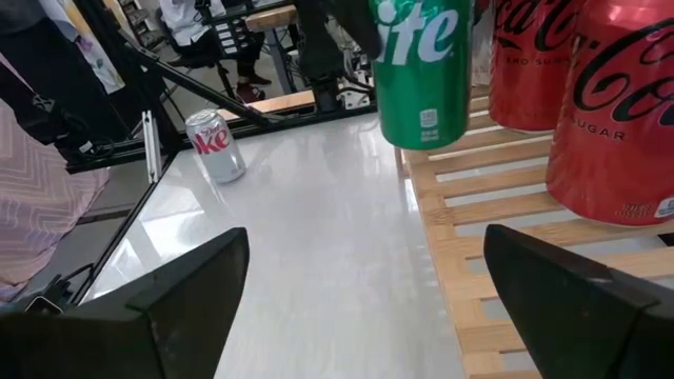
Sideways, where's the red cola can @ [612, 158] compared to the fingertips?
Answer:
121 millimetres right
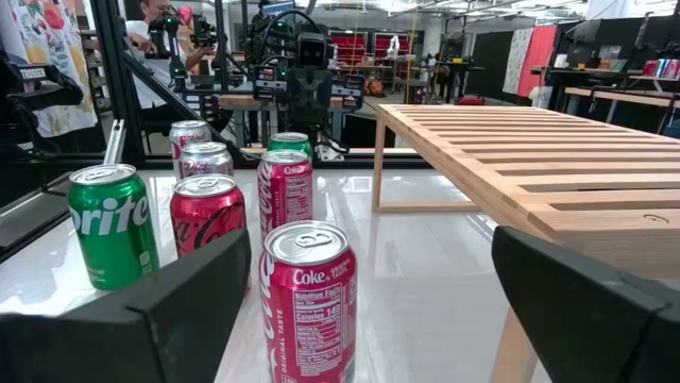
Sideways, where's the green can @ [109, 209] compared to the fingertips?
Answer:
224 millimetres left
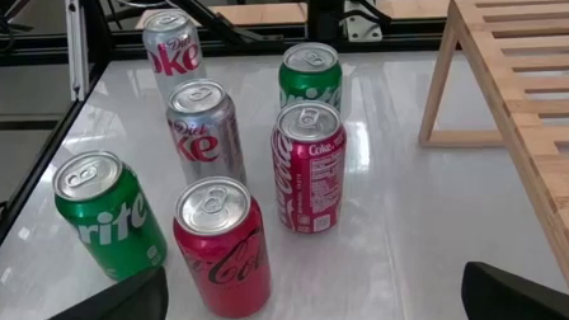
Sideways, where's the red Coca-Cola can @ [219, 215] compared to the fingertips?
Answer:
51 millimetres left
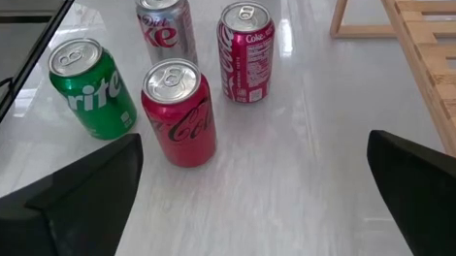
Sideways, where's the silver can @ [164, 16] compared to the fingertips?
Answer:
83 millimetres left
